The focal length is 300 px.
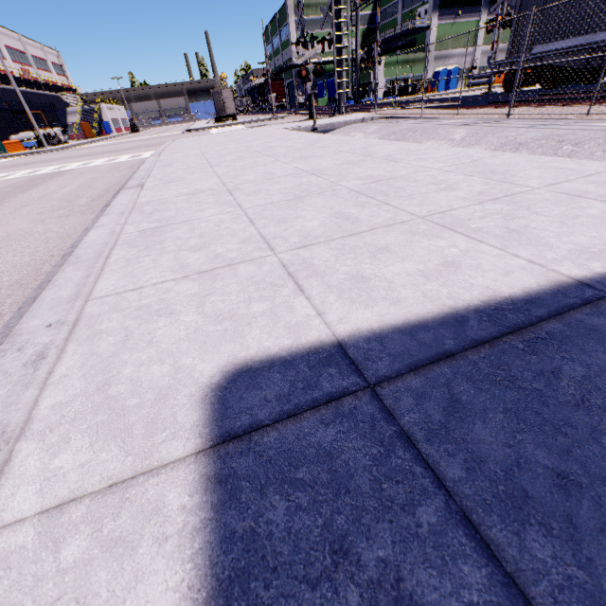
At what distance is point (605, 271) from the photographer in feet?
5.10

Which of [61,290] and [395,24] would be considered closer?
[61,290]

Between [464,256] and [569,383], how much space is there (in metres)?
1.00

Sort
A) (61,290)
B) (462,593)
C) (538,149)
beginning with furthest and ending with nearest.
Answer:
1. (538,149)
2. (61,290)
3. (462,593)

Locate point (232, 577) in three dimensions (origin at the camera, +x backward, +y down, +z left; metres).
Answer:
(-0.70, 0.64, 0.16)

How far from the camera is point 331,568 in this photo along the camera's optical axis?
69 centimetres

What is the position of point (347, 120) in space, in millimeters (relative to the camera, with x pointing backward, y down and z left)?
(-14031, -8441, -2083)

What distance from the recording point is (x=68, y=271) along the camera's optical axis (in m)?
2.32

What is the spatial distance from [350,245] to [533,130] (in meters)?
7.07

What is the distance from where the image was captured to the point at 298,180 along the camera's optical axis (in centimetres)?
422

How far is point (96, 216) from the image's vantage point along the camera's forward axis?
464 centimetres

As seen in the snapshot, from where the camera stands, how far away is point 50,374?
54.1 inches

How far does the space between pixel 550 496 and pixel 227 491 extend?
2.77 ft

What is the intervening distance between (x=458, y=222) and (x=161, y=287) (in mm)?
2191

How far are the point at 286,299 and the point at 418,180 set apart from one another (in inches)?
106

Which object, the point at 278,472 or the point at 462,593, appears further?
the point at 278,472

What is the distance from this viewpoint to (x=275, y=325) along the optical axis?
149 centimetres

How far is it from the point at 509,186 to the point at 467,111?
9.94m

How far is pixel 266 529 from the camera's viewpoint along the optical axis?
2.54 feet

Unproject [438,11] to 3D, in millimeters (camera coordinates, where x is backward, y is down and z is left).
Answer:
(-41812, -40179, -18750)

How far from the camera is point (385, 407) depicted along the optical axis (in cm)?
103

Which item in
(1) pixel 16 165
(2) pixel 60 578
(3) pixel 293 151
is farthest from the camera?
(1) pixel 16 165

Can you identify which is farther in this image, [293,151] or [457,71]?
[457,71]
